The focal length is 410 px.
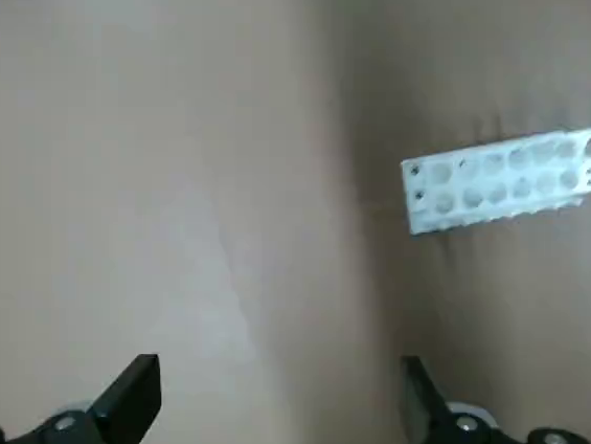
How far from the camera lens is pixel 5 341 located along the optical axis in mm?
575

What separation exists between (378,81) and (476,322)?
36.4 centimetres

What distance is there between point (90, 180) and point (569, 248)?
66.6 cm

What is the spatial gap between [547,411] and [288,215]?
49.0 centimetres

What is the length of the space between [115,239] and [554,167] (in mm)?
555

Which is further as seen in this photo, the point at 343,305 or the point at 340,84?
the point at 343,305

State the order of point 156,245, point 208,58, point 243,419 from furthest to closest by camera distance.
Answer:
1. point 243,419
2. point 156,245
3. point 208,58

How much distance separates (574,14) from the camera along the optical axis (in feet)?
1.70

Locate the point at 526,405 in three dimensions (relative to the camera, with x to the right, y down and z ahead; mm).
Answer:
(347, 276, 592)

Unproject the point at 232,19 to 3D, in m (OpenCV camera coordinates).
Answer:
(-0.079, -0.256, 0.517)

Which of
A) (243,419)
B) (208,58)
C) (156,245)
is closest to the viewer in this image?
(208,58)

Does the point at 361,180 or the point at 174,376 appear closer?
the point at 361,180

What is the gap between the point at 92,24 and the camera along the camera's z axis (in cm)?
51.7

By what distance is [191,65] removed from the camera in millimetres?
524

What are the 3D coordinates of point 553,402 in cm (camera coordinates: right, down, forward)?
(38.8, 27.2, 59.1)

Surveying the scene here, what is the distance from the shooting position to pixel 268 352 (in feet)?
1.90

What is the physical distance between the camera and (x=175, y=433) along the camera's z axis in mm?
596

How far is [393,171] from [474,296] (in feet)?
0.70

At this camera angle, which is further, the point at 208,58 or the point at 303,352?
the point at 303,352

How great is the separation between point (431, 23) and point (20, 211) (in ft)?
1.95

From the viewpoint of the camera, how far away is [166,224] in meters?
0.55

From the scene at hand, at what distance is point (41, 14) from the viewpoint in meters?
0.52

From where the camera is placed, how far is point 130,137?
0.54 meters
